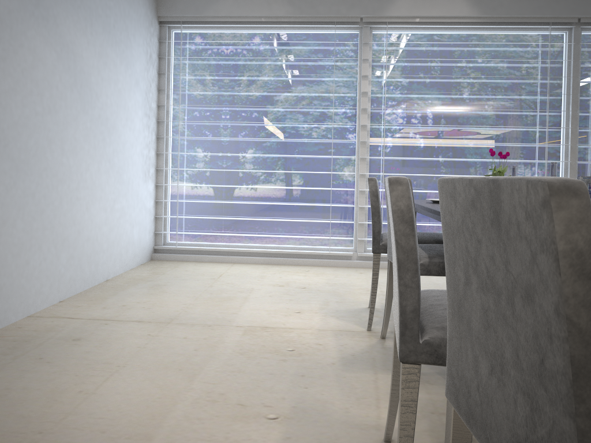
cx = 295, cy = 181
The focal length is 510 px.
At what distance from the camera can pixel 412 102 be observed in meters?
4.42

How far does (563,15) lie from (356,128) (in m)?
1.90

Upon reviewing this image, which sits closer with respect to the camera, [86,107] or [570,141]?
[86,107]

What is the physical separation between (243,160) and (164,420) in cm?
311

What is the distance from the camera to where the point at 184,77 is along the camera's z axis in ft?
15.0

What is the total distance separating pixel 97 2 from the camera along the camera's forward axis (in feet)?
10.8

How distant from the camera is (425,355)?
3.37 feet

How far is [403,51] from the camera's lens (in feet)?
14.5

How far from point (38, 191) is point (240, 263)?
200 cm

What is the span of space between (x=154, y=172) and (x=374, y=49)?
2.20m

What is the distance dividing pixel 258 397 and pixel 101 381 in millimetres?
579

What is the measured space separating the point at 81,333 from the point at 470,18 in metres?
3.73

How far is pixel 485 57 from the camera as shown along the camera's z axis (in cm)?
438

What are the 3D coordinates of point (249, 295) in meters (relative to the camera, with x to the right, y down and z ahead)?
(-0.29, 0.72, 3.22)

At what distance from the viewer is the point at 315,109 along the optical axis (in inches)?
177

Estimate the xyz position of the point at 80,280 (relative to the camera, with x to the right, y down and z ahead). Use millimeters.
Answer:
(-1339, 619, 3178)

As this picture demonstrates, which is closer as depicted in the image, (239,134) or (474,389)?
(474,389)

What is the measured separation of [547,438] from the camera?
53 centimetres

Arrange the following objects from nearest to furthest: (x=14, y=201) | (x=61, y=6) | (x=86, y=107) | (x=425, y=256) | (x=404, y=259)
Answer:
(x=404, y=259) → (x=425, y=256) → (x=14, y=201) → (x=61, y=6) → (x=86, y=107)

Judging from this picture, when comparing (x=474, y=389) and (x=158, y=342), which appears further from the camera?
(x=158, y=342)

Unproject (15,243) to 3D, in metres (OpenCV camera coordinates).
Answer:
(-1.38, 0.30, 2.51)

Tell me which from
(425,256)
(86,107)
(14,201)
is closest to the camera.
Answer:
(425,256)

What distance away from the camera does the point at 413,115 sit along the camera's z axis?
14.5ft
